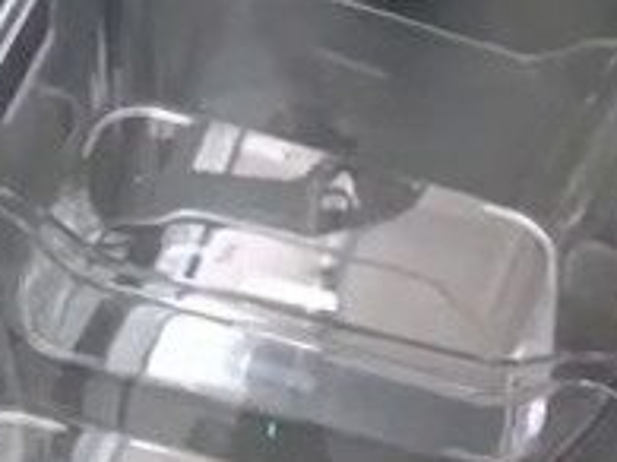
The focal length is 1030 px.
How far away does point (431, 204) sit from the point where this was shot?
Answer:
The camera is 19.4 inches from point (431, 204).
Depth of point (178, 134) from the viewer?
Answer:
Close to 19.4 inches.
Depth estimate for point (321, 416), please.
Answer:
It's roughly 16.1 inches from the lens.
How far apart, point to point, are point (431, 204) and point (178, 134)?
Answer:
I get 4.8 inches.
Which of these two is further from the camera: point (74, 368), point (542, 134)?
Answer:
Point (542, 134) is deeper.
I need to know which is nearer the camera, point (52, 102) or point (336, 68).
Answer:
point (52, 102)
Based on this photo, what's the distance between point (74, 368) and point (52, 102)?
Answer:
Close to 3.9 inches.
